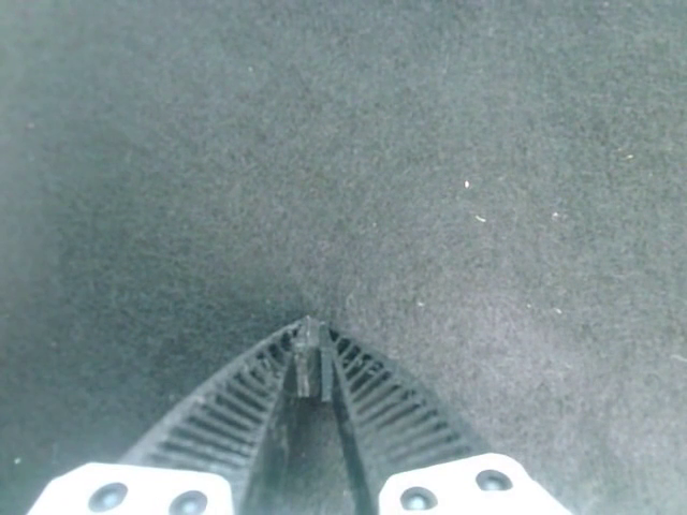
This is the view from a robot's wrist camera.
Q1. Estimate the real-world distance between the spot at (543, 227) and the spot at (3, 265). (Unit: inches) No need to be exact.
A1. ~6 inches

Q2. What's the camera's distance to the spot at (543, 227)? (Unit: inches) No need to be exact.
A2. ~6 inches

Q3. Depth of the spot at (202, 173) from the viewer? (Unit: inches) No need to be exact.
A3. ~5 inches

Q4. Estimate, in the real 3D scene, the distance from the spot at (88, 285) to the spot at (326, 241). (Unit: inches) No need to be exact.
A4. ~3 inches

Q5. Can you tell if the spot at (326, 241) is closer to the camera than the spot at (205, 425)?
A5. No

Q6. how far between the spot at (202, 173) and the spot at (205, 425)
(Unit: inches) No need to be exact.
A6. ~3 inches

